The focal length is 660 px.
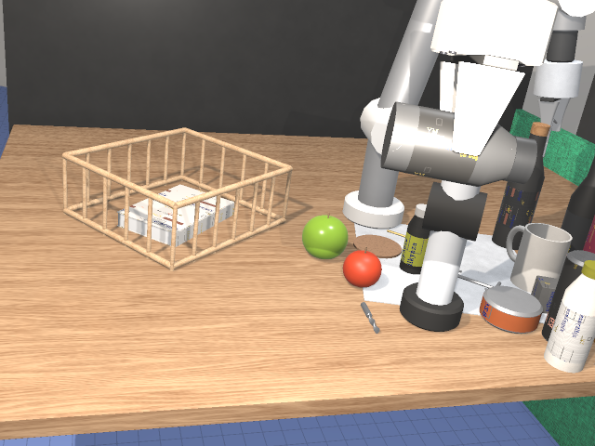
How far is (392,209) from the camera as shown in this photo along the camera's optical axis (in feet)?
4.108

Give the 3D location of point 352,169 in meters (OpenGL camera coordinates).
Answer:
(0.129, 0.125, -1.554)

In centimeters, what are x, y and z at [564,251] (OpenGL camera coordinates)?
(42.2, -4.5, -106.2)

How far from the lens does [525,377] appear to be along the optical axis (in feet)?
2.850

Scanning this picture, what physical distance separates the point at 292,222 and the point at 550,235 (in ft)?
1.459

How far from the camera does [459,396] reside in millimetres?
832

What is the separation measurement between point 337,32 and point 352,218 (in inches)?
24.50

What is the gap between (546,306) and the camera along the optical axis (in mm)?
1025

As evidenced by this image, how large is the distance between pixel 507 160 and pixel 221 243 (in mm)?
710

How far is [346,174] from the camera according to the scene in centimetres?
151.8

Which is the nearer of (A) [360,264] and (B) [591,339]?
(B) [591,339]

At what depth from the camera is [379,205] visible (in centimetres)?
125.1

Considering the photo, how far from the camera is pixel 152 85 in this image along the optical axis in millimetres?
1596

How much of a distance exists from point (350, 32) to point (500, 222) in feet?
2.263

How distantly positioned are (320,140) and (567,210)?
2.445 feet

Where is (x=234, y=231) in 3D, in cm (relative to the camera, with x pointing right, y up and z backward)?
(-10.4, -1.5, -109.9)

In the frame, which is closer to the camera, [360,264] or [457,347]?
[457,347]

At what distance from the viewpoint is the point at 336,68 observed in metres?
1.701

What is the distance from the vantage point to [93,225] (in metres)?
1.089

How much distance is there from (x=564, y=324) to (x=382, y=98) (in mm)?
515
